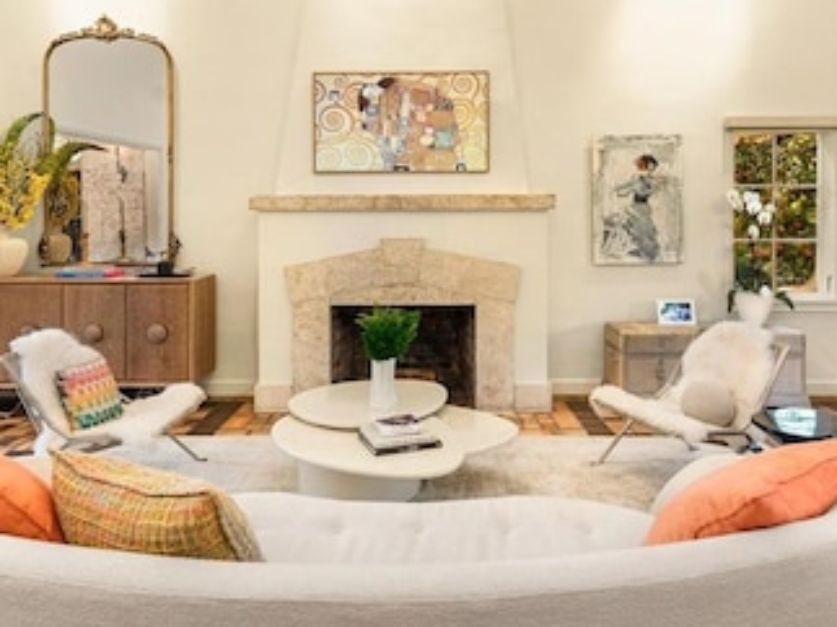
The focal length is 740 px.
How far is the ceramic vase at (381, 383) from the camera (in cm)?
339.1
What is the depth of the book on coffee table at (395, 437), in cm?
290.8
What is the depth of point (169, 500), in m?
1.340
